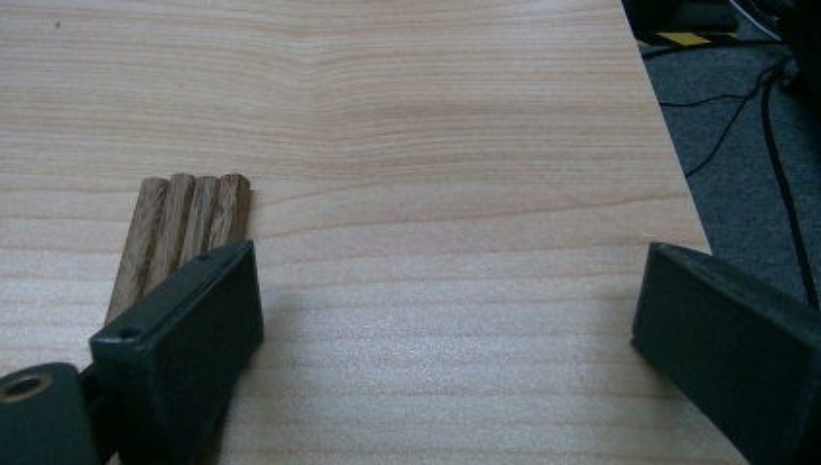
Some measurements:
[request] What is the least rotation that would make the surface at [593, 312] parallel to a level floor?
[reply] About 0 deg.
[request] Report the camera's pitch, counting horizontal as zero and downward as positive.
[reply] About 62 deg.
